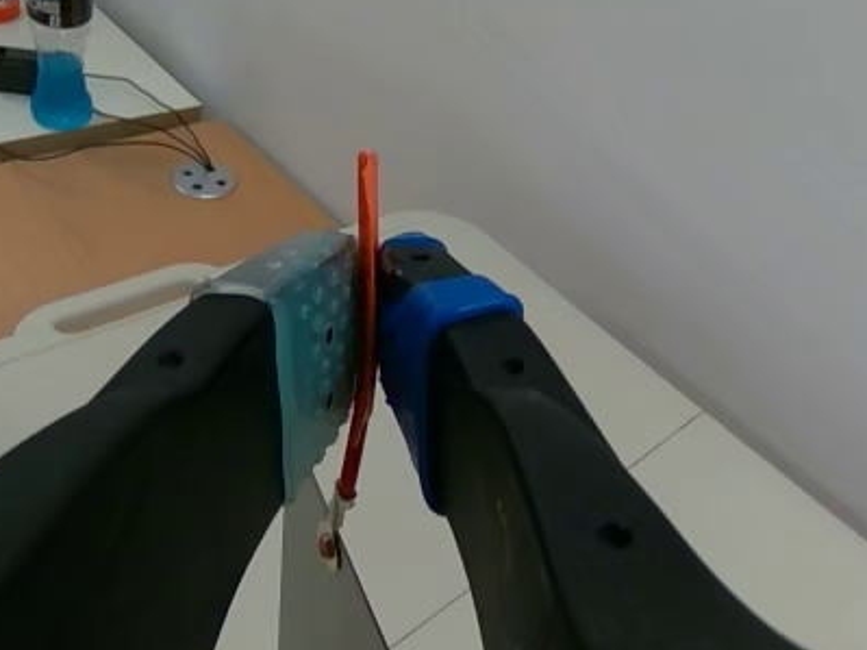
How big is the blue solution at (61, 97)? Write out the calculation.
Physical size ≈ 9.0 cm
Opposite edges: (61, 53), (61, 129)
Apparent size = 129 - 53 = 76 px
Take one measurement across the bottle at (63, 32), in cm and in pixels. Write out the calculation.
Physical size ≈ 5.9 cm
Opposite edges: (33, 32), (88, 32)
Apparent size = 88 - 33 = 55 px
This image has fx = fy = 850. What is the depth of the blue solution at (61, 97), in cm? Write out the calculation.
Distance from the camera = focal length * physical size / apparent size = 850 * 9.0 / 76 = 100.7 cm
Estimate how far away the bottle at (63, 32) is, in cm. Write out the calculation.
Distance from the camera = focal length * physical size / apparent size = 850 * 5.9 / 55 = 91.2 cm
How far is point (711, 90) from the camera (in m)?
0.641
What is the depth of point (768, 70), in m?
0.607
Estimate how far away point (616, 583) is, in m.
0.061
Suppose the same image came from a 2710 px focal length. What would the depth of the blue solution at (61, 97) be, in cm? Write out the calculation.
Distance from the camera = focal length * physical size / apparent size = 2710 * 9.0 / 76 = 320.9 cm
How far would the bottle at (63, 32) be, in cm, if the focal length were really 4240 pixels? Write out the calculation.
Distance from the camera = focal length * physical size / apparent size = 4240 * 5.9 / 55 = 454.8 cm
